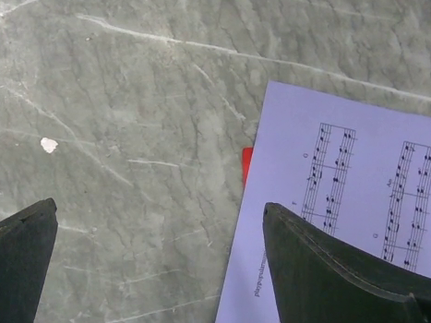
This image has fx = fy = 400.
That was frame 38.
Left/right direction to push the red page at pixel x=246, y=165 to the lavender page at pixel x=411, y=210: right.
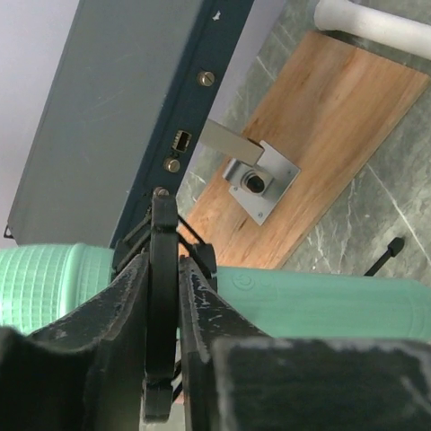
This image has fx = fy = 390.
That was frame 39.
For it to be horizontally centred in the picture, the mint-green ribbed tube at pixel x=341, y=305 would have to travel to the left.
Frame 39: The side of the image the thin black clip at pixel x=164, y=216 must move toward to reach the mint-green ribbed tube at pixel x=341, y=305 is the right.
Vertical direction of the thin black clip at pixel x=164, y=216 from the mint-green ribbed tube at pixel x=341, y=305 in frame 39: up
